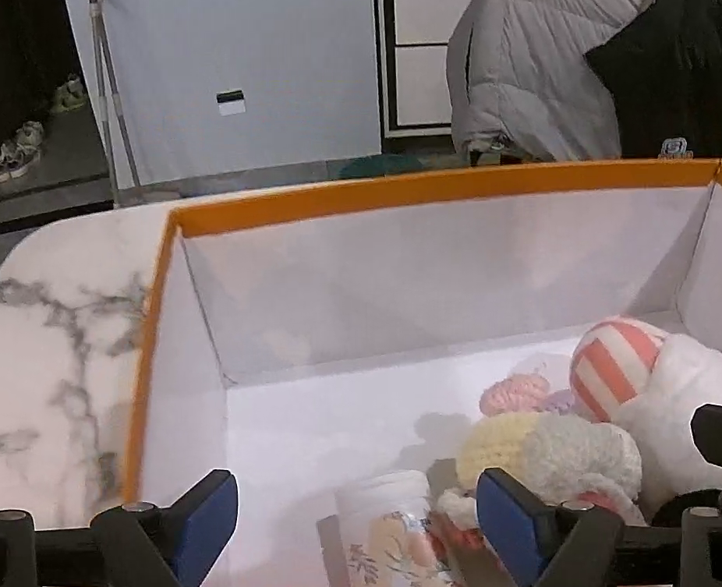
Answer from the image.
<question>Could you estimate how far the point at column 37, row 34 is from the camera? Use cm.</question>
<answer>approx. 263 centimeters</answer>
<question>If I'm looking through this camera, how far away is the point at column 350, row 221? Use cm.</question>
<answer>approx. 27 centimeters</answer>
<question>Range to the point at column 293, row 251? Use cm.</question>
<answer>approx. 28 centimeters</answer>
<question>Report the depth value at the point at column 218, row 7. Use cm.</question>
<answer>approx. 154 centimeters</answer>
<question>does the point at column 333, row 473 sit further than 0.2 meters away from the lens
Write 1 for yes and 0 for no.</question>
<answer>1</answer>
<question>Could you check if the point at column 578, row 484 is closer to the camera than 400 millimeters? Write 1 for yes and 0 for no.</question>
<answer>1</answer>
